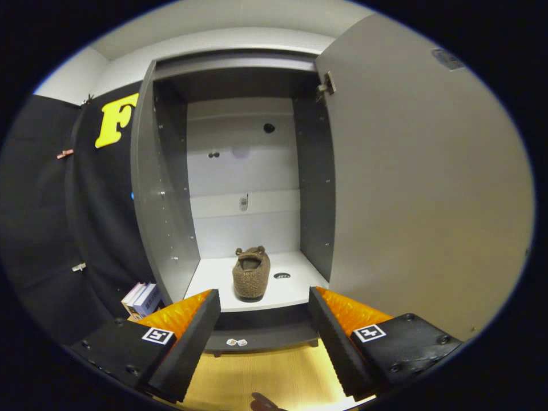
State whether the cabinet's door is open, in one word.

Yes

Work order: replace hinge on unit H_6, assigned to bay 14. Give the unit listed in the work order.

H_6

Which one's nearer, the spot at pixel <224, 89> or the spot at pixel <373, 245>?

the spot at pixel <373, 245>

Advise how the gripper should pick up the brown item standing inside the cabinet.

Close the jaws gently around its sides and lift it straight out, clear of the cabinet walls.

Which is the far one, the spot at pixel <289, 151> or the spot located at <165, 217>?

the spot at pixel <289, 151>

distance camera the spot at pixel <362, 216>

about 27.3 cm

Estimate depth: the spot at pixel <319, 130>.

about 38.8 cm

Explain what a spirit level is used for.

A spirit level is used to check whether a surface is exactly horizontal or vertical.

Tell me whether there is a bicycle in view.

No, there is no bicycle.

